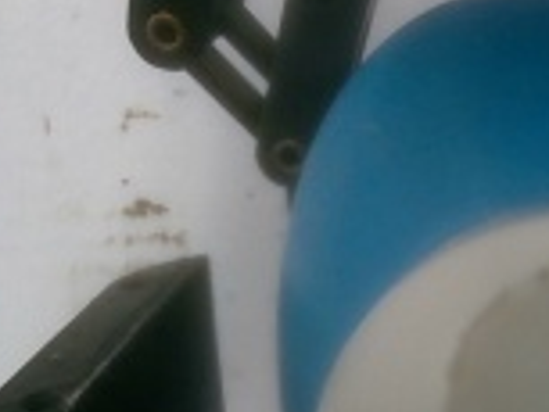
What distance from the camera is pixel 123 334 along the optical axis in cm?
10.3

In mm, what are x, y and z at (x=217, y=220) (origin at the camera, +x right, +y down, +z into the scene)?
(-19, 6, 286)

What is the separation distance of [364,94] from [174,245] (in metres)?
0.201

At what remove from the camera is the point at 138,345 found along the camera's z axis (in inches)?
4.08

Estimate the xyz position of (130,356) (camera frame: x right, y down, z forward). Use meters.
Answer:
(-0.018, 0.019, 0.101)

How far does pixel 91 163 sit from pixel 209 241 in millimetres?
52

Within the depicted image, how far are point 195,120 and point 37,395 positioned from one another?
205 millimetres

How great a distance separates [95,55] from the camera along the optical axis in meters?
0.300

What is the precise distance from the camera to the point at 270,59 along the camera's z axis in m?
0.094

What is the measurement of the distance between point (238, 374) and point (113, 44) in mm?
126

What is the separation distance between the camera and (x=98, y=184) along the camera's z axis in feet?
0.979

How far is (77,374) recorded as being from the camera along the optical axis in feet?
0.310

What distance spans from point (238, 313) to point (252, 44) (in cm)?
19.7

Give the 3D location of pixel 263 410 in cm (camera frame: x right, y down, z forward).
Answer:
(-0.3, 7.4, 28.0)

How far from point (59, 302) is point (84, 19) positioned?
0.336 feet

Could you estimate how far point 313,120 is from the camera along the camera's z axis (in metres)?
0.091

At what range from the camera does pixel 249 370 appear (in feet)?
0.924

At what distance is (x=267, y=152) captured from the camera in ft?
0.312
